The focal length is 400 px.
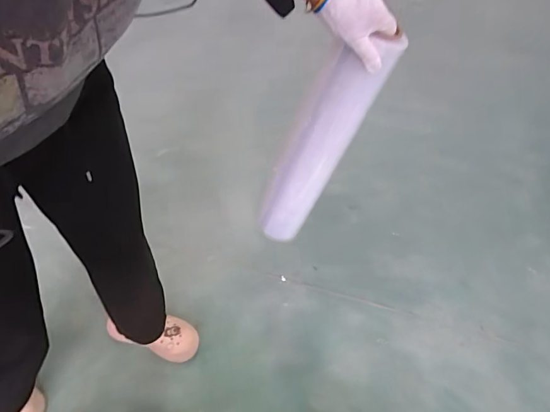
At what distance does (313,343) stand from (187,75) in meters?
1.346

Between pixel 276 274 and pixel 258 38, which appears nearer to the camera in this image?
pixel 276 274

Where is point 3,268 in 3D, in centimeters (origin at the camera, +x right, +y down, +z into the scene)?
(-44.0, 10.2, 64.3)

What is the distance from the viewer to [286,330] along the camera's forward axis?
4.012 feet

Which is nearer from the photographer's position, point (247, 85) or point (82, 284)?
point (82, 284)

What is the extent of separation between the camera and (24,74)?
0.822ft

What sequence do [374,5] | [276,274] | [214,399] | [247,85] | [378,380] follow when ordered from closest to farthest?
[374,5]
[214,399]
[378,380]
[276,274]
[247,85]

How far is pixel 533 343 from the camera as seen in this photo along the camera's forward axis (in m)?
1.298

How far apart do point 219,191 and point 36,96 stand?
4.437 feet

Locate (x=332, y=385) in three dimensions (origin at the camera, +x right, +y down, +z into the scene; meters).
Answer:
(0.168, 0.525, 1.156)

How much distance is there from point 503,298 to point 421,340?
1.262 feet

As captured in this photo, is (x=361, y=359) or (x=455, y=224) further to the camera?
(x=455, y=224)

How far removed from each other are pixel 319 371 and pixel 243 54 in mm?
1470

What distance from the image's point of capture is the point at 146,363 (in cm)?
111.4

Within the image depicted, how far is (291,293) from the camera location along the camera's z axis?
51.36 inches

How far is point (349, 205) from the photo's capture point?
1638 millimetres

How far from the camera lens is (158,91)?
1.832m

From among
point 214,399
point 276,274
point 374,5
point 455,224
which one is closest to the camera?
point 374,5

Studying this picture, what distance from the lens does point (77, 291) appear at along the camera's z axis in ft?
3.826

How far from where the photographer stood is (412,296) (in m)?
1.409

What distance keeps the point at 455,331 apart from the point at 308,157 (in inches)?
35.81

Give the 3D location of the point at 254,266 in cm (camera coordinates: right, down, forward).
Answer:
(-7.1, 21.1, 137.7)

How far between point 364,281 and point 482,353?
43.3cm
